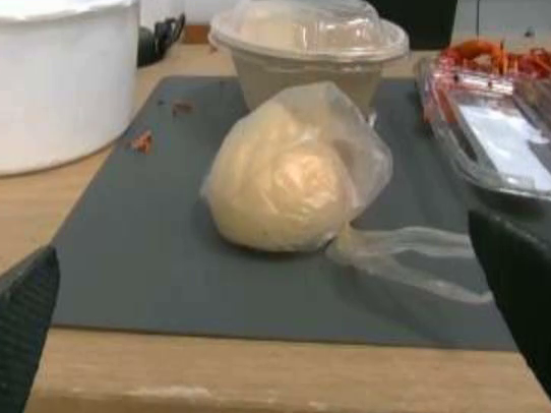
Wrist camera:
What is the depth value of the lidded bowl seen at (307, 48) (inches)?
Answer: 14.0 in.
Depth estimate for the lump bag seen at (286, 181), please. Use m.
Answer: 0.253 m.
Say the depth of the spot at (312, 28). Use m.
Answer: 0.363 m.
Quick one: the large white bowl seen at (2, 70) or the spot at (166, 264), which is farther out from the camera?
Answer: The large white bowl seen at (2, 70).
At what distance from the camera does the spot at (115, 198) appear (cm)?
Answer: 32.4 cm.
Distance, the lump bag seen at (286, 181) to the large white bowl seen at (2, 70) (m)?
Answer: 0.204 m.
